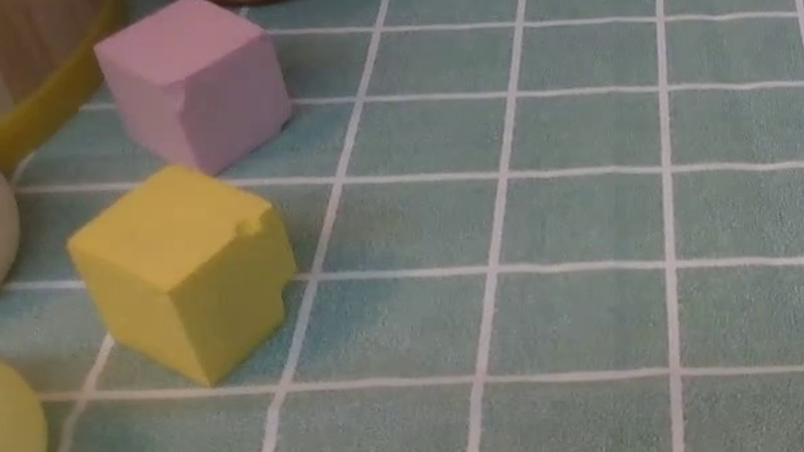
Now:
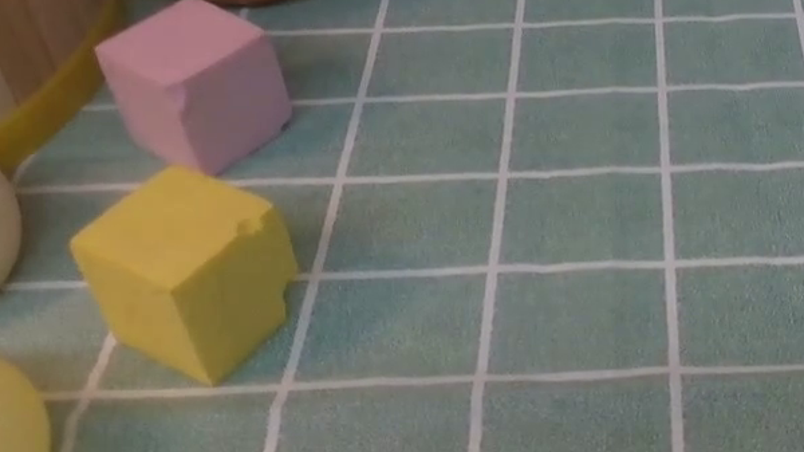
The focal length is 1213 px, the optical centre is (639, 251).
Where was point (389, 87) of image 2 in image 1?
[388, 87]
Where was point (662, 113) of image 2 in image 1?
[663, 112]
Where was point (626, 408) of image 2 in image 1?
[626, 409]
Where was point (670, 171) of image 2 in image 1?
[671, 170]
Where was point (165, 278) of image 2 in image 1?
[163, 278]
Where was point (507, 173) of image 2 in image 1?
[507, 173]
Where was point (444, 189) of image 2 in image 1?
[444, 189]
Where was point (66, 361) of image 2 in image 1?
[63, 362]
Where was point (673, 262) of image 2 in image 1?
[674, 262]
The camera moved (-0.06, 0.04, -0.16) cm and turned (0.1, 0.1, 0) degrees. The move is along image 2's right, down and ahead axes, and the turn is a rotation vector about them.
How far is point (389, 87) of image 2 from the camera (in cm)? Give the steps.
Match in image 1: (388, 87)
Lens distortion: small
Without the rotation = (388, 87) rotated by (-0.1, -0.1, 0) degrees = (386, 89)
Parallax in x = 386 - 389 = -3 px, too small to triangulate
Depth ≈ 38.4 cm
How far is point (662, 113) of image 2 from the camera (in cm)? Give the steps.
Match in image 1: (663, 112)
Lens distortion: small
Without the rotation = (663, 112) rotated by (-0.1, -0.1, 0) degrees = (661, 114)
Parallax in x = 661 - 662 = -1 px, too small to triangulate
Depth ≈ 36.8 cm
